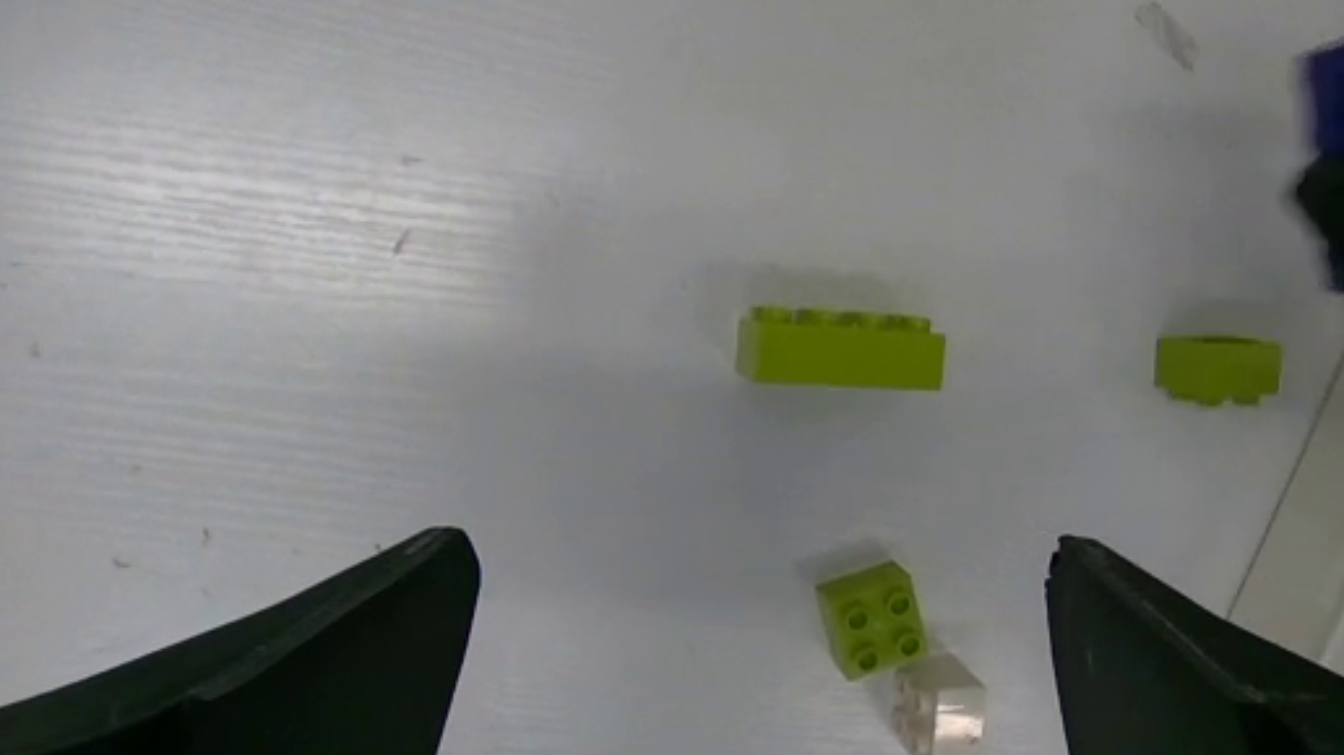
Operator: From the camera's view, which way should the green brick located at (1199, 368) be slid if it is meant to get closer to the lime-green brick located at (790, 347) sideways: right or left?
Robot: left
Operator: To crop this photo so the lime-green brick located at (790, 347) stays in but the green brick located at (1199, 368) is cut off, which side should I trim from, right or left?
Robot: right
